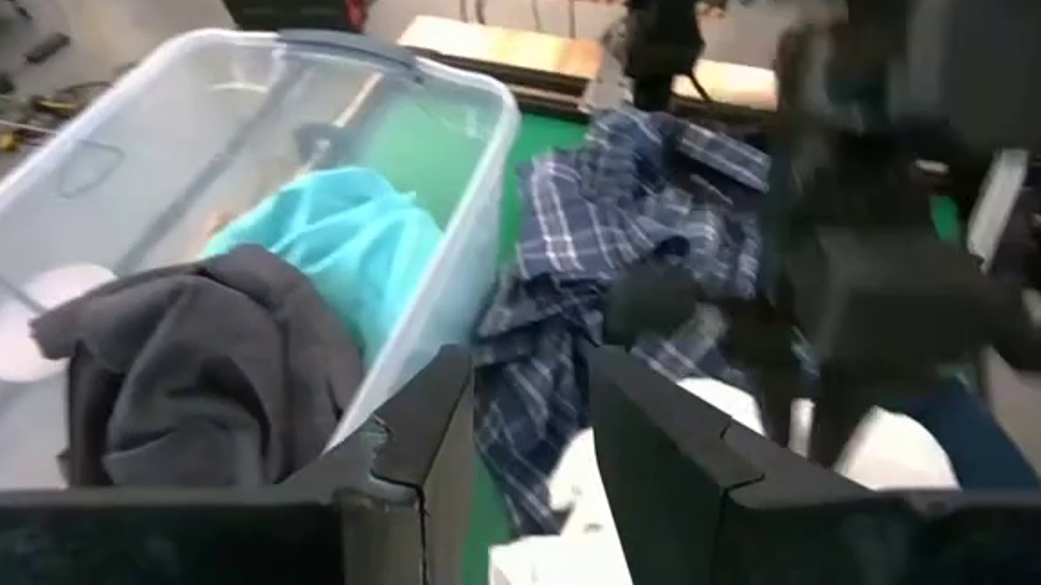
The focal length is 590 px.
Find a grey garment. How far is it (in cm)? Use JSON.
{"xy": [208, 344], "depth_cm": 35.6}
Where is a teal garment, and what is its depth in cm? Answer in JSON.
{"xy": [348, 227], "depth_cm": 47.5}
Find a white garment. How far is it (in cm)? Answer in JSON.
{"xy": [896, 458], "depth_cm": 38.2}
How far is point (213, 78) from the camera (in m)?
0.532
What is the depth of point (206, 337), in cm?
35.5
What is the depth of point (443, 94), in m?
0.459
